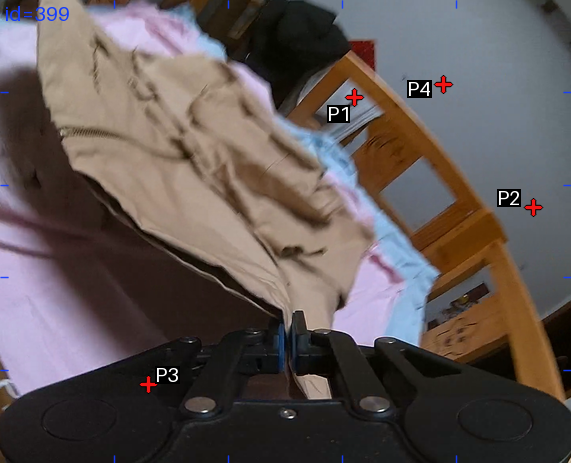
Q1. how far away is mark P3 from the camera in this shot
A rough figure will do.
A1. 57 millimetres, roughly.

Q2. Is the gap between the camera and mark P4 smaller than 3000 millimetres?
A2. yes

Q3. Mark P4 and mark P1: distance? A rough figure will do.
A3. 1255 millimetres or so.

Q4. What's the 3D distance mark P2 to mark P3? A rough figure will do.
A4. I'd say 2503 millimetres.

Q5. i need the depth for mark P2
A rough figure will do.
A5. That's 1674 millimetres.

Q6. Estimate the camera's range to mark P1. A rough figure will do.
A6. I'd say 999 millimetres.

